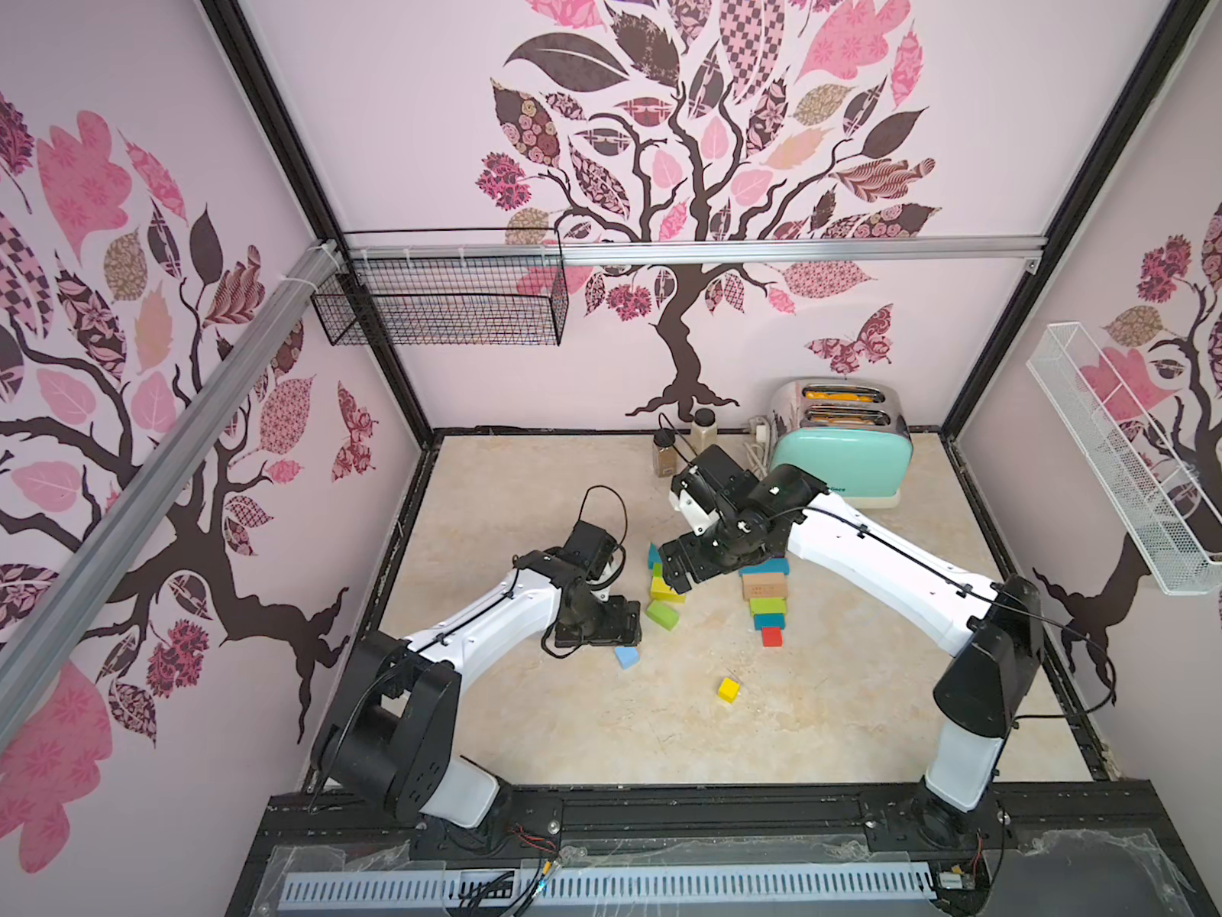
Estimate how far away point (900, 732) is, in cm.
83.7
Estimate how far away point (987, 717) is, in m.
0.481
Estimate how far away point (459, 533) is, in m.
1.085
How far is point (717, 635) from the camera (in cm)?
94.0
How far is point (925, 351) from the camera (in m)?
1.135
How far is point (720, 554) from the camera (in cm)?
68.1
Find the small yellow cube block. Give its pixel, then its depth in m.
(730, 690), 0.857 m
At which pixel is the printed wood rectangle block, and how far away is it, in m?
(751, 589), 0.978 m
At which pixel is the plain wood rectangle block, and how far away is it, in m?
(751, 582), 0.990 m
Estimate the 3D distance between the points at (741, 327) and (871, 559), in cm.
69.0
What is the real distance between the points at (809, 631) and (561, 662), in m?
0.418
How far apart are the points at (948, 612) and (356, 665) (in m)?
0.497
